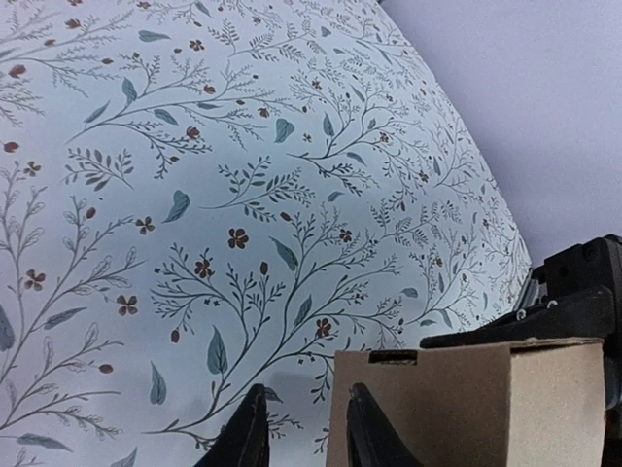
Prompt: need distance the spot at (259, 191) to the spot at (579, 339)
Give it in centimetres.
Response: 23.6 cm

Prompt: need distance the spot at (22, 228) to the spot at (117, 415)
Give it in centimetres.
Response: 12.9 cm

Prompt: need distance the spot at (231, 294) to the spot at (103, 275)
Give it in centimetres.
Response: 8.8 cm

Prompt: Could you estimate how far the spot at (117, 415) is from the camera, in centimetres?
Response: 15.3 cm

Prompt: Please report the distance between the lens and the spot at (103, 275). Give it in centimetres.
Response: 17.8 cm

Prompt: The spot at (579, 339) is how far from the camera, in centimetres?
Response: 7.3 cm

